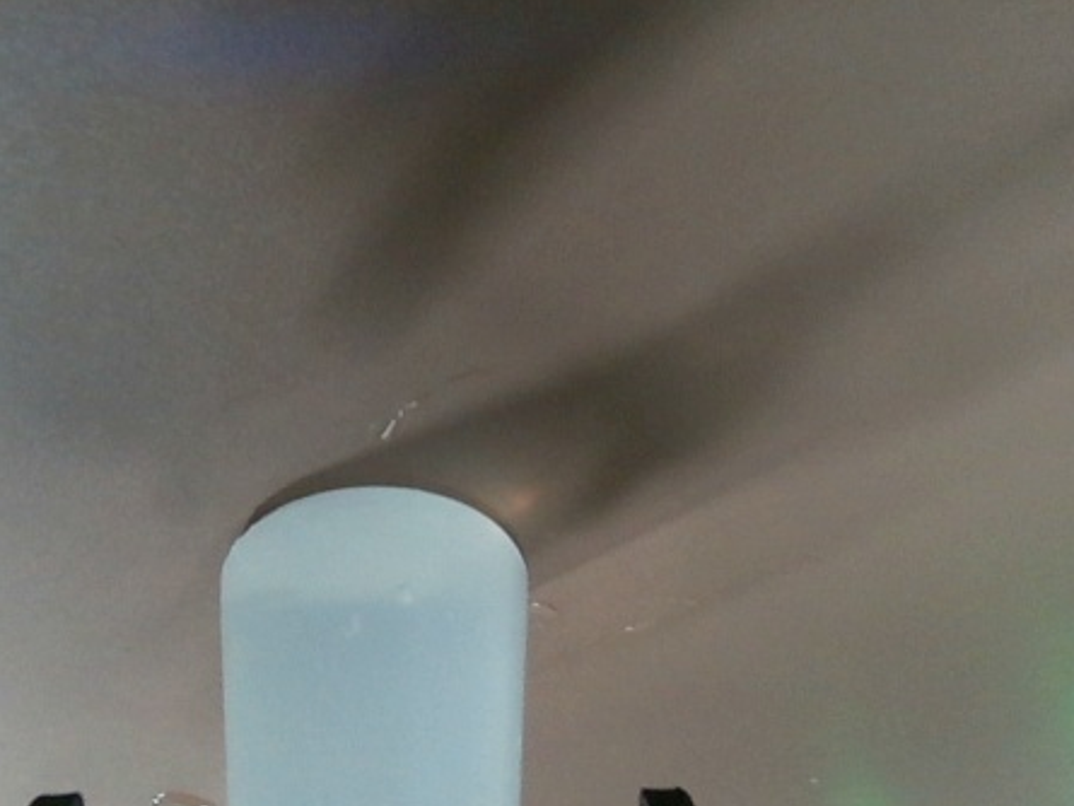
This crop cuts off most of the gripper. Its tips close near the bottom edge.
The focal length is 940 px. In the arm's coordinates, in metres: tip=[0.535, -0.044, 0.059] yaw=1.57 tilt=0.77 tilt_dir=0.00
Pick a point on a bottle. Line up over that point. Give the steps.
Bottle: pixel (375, 773)
Spot straight below the gripper: (371, 653)
Offset right in the image: about 0.001 m
Offset up in the image: about -0.005 m
Image right, in the arm's axes = (cos(yaw), sin(yaw)) = (cos(1.57), sin(1.57)) = (0.001, 1.000)
Image up, in the arm's axes = (-sin(yaw), cos(yaw)) = (-1.000, 0.001)
Move = offset right * image right + offset up * image up = 0.001 * (0.001, 1.000) + (-0.005) * (-1.000, 0.001) = (0.005, 0.001) m
Goal = tip + move = (0.535, -0.044) + (0.005, 0.001) = (0.540, -0.043) m
Distance to move = sqrt(0.005^2 + 0.001^2) = 0.005 m
Already lined up (within 0.02 m)? 0.005 < 0.02, so yes
